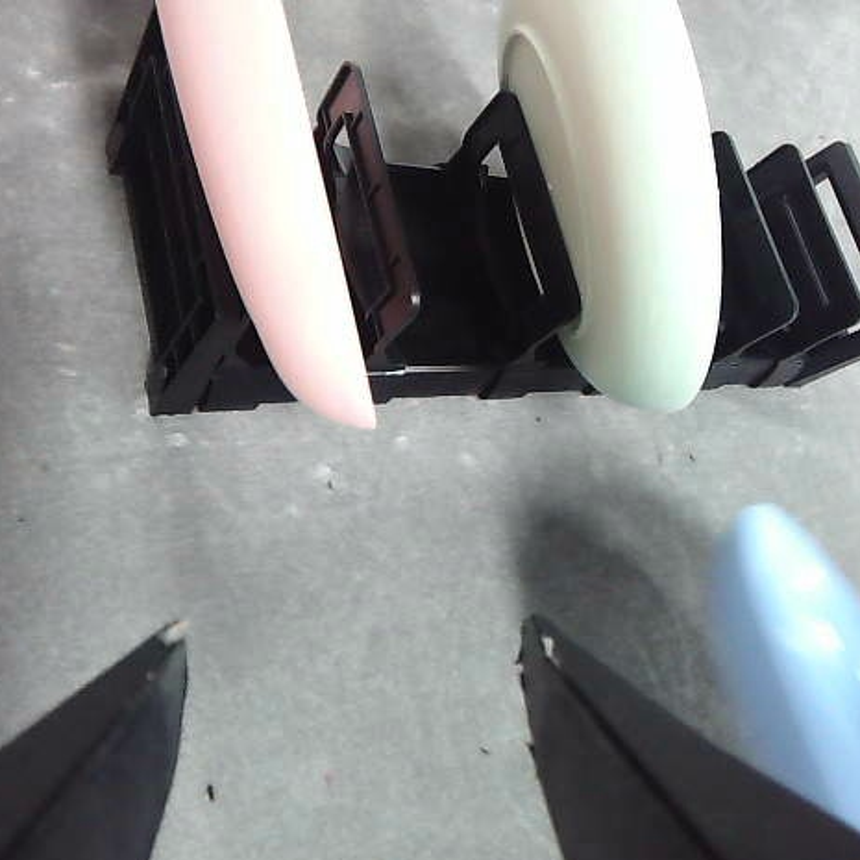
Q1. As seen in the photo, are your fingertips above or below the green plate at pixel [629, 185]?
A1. The fingertips appear below the green plate at pixel [629, 185] in the photo.

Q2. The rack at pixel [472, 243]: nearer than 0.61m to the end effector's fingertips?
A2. Yep.

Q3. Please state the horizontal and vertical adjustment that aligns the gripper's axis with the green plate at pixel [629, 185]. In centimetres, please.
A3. It's 8.3cm right and 5.5cm up.

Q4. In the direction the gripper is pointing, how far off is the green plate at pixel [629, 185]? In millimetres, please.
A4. 167mm.

